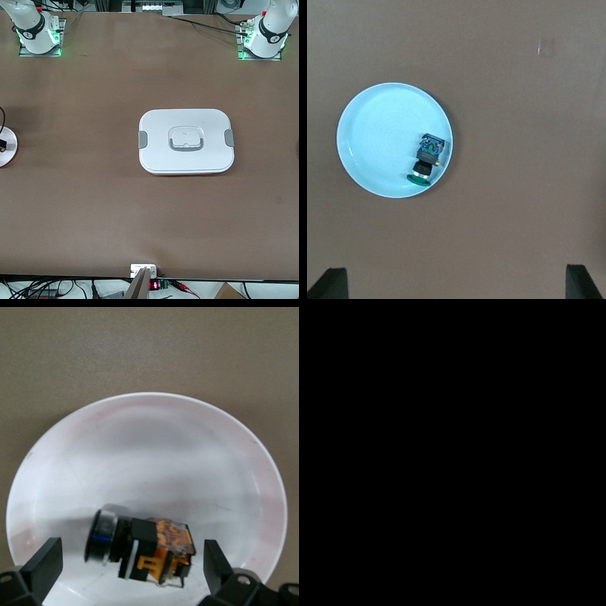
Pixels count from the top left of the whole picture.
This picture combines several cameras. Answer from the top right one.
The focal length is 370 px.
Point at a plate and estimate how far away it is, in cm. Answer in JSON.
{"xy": [379, 134], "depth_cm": 59.8}
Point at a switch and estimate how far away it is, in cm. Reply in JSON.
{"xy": [428, 156], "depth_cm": 57.3}
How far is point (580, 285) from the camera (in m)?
0.128
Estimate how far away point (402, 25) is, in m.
0.579
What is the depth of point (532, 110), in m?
0.589
